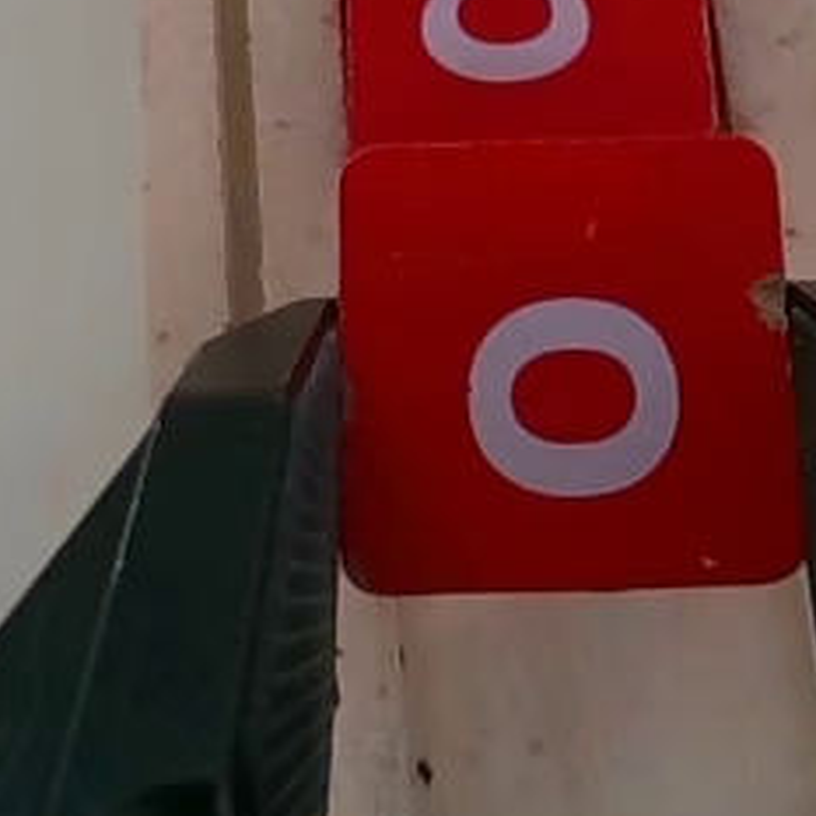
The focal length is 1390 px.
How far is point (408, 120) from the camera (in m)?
0.108
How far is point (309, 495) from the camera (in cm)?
8.1
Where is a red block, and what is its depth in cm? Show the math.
Location: (565, 313)
Endpoints: (561, 145), (576, 590)
Span in the image = sqrt((576 - 561)^2 + (590 - 145)^2) = 445 px
Physical span: about 3.0 cm
Distance = focal length * physical span / span in the image = 1390 * 3.0 / 445 = 9.4 cm
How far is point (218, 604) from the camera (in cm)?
6.5
